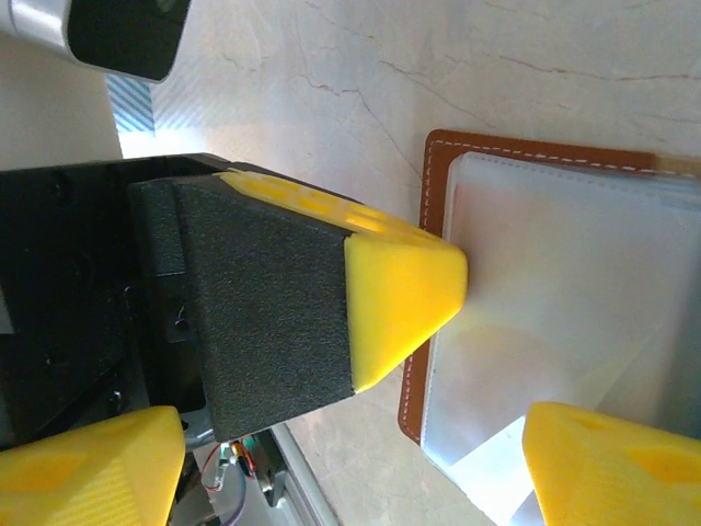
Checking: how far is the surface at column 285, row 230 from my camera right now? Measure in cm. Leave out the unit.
8.3
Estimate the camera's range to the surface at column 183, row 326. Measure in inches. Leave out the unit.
3.7
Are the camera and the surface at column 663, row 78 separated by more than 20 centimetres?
Nope.
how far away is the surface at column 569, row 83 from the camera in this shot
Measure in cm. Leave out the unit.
8.7
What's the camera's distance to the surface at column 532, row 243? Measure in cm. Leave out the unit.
9.8
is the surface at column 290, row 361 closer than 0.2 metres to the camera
Yep.
